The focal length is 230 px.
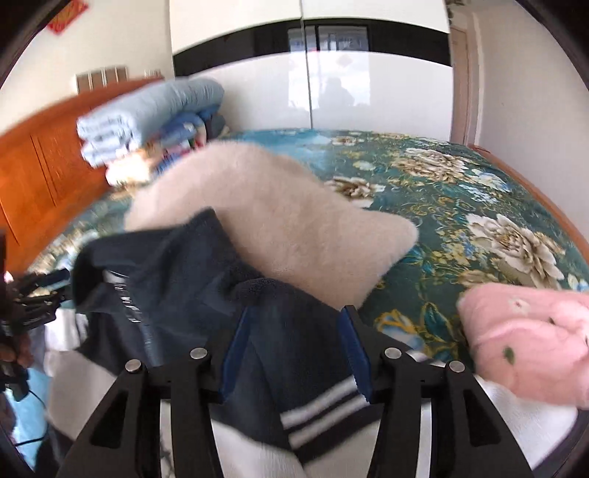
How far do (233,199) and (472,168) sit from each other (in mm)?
906

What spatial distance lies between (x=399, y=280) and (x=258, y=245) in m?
0.191

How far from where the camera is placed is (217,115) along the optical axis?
110.8 cm

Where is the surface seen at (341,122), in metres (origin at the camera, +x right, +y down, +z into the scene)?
(0.331, -0.905, 1.356)

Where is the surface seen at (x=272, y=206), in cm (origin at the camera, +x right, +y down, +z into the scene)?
(-2.1, -4.5, 21.5)

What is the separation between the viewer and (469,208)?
0.402 meters

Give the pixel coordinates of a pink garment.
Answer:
(526, 335)

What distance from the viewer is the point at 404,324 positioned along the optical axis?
22.3cm

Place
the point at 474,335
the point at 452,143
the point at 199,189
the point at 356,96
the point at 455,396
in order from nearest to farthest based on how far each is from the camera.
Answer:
the point at 455,396, the point at 474,335, the point at 199,189, the point at 452,143, the point at 356,96

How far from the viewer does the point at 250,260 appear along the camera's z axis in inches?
7.52

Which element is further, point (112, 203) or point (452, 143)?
point (452, 143)

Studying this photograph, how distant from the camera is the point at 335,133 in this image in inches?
41.14

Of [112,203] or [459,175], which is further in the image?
[112,203]

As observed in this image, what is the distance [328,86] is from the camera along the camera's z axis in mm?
1212

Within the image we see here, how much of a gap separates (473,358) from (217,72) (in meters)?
1.945

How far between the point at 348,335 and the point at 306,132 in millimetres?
1200

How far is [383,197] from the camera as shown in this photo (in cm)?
45.3

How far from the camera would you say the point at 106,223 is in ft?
1.763
